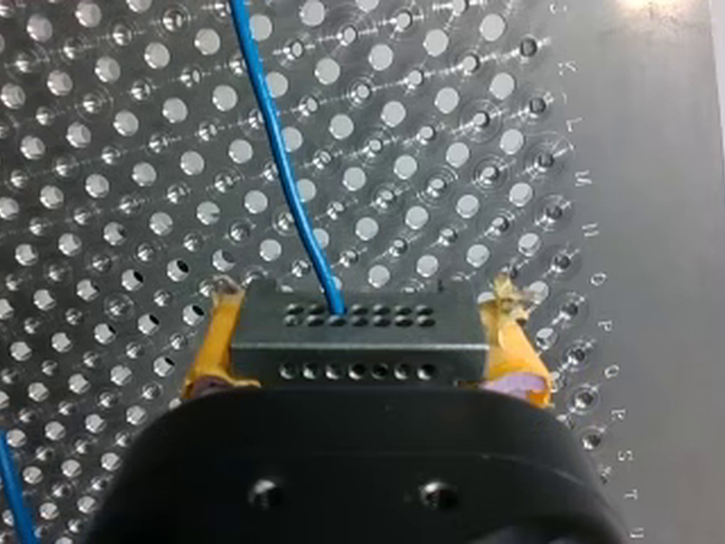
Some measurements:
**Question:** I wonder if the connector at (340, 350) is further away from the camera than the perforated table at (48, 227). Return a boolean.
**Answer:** False

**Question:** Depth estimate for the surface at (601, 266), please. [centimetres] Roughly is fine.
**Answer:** It's 26 centimetres away.

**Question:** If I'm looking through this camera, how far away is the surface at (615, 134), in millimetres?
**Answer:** Approximately 250 millimetres.

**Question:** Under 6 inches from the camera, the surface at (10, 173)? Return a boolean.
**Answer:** False

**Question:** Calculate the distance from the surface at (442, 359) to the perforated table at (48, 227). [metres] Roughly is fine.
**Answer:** Looks like 0.22 metres.

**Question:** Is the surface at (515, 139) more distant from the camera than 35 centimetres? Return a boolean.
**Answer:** False

